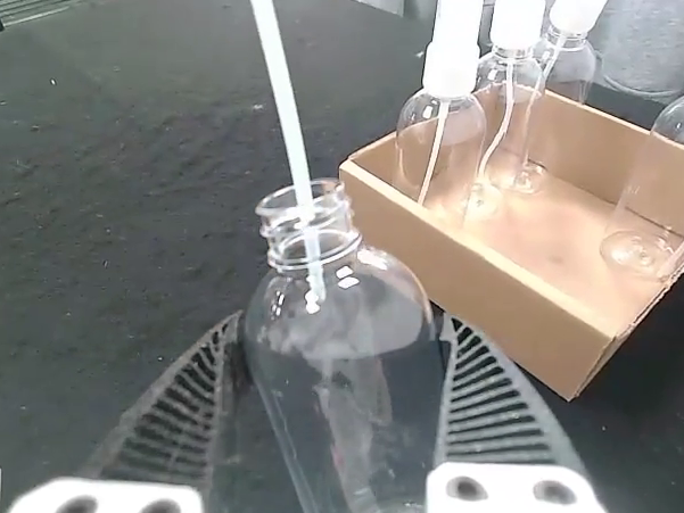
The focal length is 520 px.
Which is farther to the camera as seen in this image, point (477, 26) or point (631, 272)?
point (631, 272)

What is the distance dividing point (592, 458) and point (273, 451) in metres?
0.132

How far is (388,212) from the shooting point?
261mm

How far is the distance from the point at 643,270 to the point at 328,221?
24.8 cm

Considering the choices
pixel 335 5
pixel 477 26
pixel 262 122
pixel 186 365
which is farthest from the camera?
pixel 335 5

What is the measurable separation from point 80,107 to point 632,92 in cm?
55.1

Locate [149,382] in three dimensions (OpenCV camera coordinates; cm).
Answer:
(-8.8, 5.8, 23.7)

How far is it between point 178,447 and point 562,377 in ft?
0.600

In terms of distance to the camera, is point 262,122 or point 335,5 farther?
point 335,5

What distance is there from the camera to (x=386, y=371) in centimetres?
11.2

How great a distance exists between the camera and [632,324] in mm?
210

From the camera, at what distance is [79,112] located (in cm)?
39.4

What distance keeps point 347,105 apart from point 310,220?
32.4 centimetres

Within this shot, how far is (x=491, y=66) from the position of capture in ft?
0.857

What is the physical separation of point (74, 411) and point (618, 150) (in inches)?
12.74

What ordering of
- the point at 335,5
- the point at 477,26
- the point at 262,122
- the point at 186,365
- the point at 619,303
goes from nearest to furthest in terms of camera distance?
the point at 186,365 < the point at 477,26 < the point at 619,303 < the point at 262,122 < the point at 335,5

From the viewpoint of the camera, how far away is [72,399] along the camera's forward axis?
233mm

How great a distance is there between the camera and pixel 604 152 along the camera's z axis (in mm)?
318

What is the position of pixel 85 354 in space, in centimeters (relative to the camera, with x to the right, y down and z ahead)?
(-12.3, 4.7, 24.9)

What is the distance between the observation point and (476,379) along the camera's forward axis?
105 mm

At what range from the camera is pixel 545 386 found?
0.789 feet

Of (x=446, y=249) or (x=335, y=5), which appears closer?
(x=446, y=249)

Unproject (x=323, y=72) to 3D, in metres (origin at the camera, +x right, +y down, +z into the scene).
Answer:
(-0.016, -0.159, 0.442)
